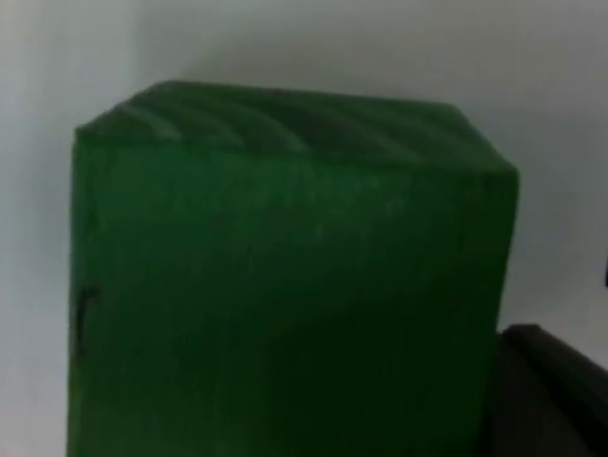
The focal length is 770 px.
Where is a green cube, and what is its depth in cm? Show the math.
Location: (290, 253)
Opposite edges: (72, 268), (502, 276)
Apparent span = sqrt((502 - 72)^2 + (276 - 268)^2) = 430 px
Physical span ≈ 5.0 cm
Depth = focal length * physical span / apparent span = 770 * 5.0 / 430 = 9.0 cm
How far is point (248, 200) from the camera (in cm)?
8.9
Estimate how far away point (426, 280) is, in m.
0.09
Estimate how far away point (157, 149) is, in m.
0.09
